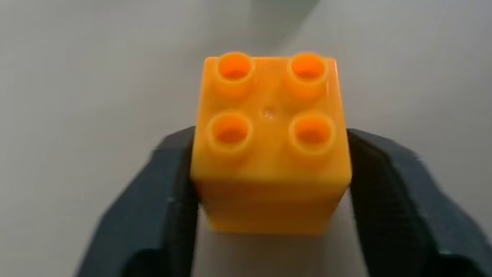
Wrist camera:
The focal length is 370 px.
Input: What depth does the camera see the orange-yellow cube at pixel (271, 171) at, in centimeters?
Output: roughly 7.6 cm
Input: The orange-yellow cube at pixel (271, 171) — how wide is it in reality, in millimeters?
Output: roughly 32 mm
